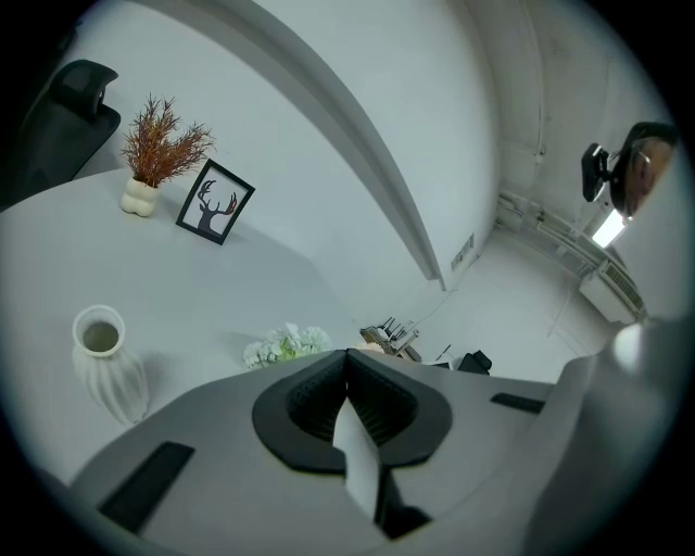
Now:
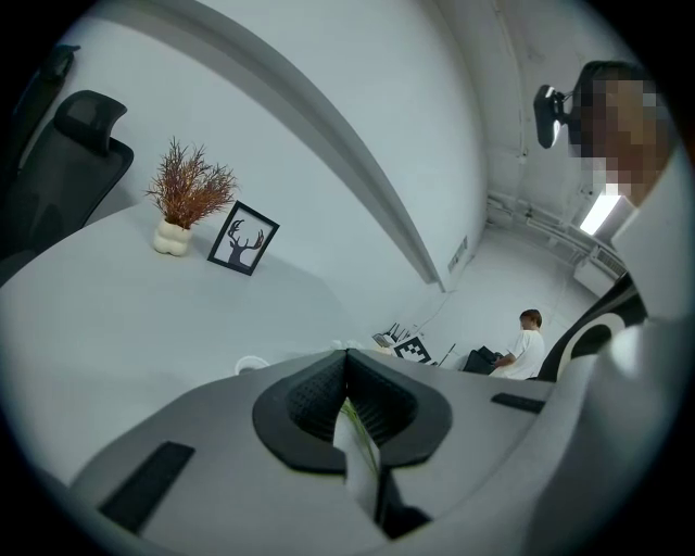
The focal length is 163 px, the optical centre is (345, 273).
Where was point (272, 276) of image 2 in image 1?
[246, 248]
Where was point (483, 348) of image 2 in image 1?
[479, 352]
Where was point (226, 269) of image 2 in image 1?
[195, 236]
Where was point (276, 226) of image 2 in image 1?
[251, 189]
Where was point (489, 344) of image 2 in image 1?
[484, 349]
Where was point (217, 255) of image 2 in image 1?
[186, 219]
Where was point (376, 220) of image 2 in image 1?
[376, 203]
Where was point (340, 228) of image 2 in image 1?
[335, 207]
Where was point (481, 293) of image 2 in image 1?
[483, 295]
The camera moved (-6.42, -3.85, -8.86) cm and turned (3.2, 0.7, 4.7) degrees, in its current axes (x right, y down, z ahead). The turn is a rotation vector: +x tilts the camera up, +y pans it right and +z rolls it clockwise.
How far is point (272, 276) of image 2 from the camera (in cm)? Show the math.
In image 1: (246, 248)
Lens distortion: too large to triangulate
Depth ≈ 62.4 cm
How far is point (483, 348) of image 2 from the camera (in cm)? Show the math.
In image 1: (479, 352)
Lens distortion: too large to triangulate
Depth ≈ 191.9 cm
